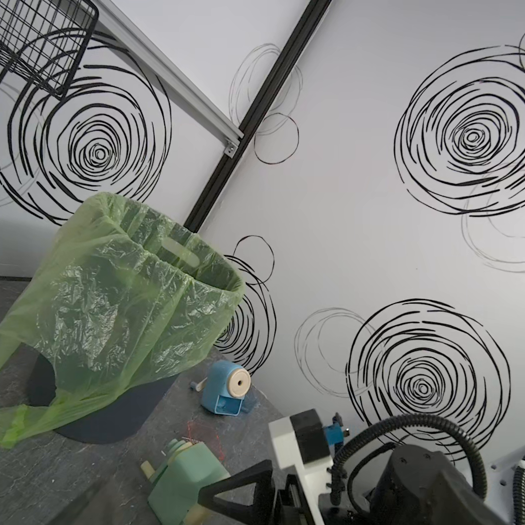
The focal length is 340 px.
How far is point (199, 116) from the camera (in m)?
0.718
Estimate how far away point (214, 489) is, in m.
0.344
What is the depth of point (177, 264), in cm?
50.5
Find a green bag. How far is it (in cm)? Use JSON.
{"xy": [129, 299], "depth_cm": 32.0}
